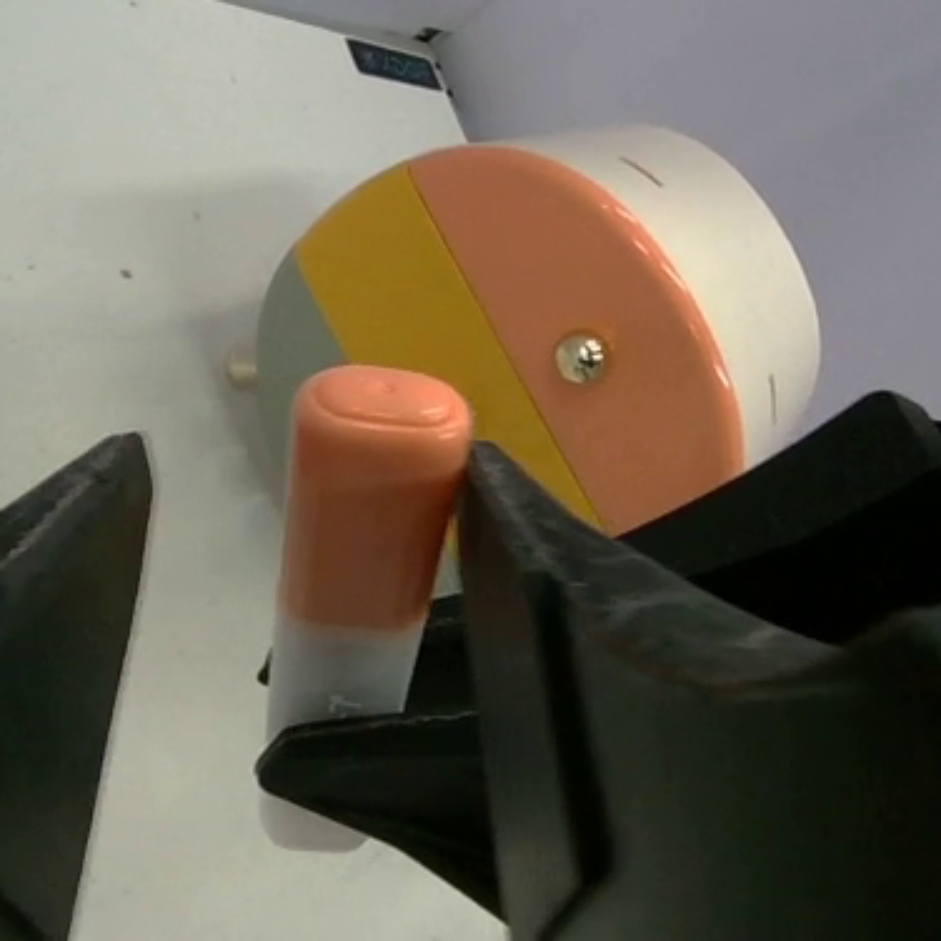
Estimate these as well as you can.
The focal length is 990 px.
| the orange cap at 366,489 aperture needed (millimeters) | 23 |
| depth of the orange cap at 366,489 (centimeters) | 13.6 |
